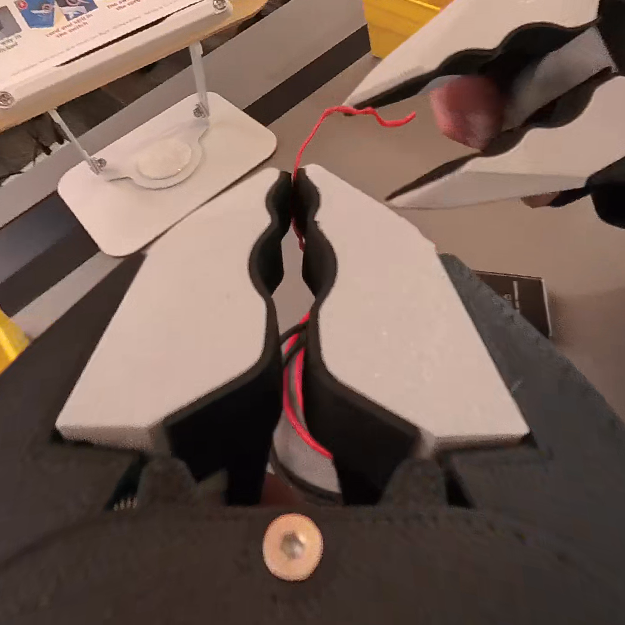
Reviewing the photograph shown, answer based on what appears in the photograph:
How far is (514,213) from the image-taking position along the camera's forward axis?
44.6cm

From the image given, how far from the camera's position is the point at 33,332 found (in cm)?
44.9

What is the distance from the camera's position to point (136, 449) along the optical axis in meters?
0.066

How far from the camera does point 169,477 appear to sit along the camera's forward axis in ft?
0.205

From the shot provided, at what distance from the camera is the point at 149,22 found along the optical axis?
352 mm

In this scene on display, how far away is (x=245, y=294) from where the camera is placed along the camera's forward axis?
86 mm

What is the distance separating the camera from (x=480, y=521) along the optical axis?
0.189 ft

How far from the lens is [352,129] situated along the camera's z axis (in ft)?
1.700

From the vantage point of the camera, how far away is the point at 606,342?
0.388 m
